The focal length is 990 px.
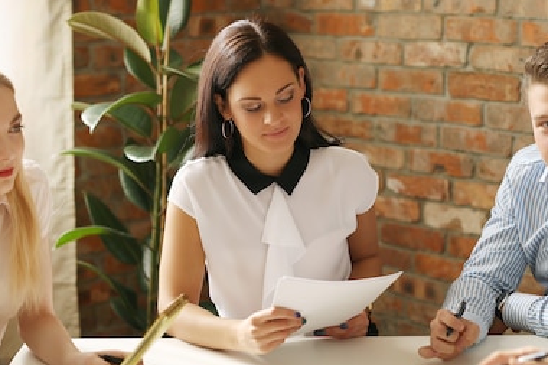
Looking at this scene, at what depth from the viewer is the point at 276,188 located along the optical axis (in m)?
2.29

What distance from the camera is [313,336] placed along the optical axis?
6.71 ft

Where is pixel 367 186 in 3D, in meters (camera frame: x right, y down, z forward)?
(0.22, 0.01, 2.38)

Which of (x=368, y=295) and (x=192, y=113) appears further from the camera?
(x=192, y=113)

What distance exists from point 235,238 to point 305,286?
544mm

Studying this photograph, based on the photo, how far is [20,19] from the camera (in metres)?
3.11

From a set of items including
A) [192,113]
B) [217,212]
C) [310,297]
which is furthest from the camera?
[192,113]

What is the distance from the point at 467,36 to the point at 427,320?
0.97m

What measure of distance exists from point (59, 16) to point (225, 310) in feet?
4.19

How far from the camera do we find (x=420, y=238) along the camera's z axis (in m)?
3.34

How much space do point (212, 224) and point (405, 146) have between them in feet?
4.12

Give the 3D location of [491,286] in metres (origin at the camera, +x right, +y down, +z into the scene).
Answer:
(0.48, 0.23, 2.19)

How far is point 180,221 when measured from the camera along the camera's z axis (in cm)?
221

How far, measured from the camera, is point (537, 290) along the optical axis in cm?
300

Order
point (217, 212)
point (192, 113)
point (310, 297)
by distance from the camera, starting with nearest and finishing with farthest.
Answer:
1. point (310, 297)
2. point (217, 212)
3. point (192, 113)

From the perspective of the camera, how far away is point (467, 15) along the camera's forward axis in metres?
3.08

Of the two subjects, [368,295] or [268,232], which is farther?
[268,232]

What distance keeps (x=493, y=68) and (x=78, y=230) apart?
1.34 m

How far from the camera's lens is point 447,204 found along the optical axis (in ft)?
10.6

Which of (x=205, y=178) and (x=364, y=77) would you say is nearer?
(x=205, y=178)

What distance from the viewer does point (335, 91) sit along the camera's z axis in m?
3.53

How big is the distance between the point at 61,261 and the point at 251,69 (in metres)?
1.31

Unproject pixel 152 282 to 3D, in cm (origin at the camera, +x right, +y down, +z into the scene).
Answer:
(-38, 31, 309)
